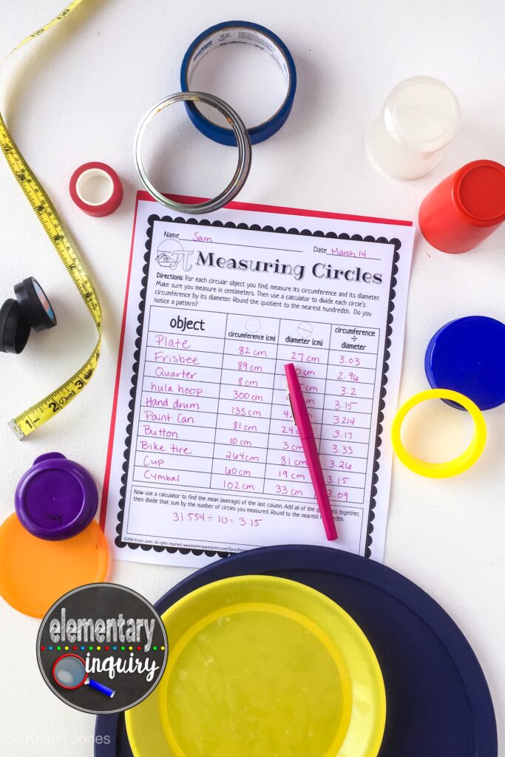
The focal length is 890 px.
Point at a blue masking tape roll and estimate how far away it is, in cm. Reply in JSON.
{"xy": [245, 38], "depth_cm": 68.9}
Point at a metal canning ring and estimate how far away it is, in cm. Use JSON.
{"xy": [241, 146], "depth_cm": 66.4}
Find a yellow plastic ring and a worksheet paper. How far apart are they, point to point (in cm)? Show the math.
Yellow plastic ring: pixel (449, 464), depth ≈ 68.3 cm
Worksheet paper: pixel (234, 380), depth ≈ 69.3 cm
Gap in the image plane ≈ 17.7 cm
Depth gap = 69.3 - 68.3 = 1.0 cm
Distance = sqrt(gap in the image plane^2 + depth gap^2) = sqrt(17.7^2 + 1.0^2) = 17.7 cm
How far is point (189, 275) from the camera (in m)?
0.69
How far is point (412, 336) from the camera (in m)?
0.70
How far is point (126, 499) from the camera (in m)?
0.69
